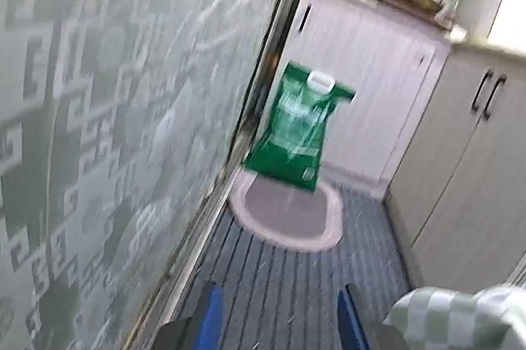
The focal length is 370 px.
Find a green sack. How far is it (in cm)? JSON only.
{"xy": [288, 149], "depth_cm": 129.3}
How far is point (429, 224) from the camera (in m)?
1.02
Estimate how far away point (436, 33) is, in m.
1.17
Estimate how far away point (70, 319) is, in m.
0.24
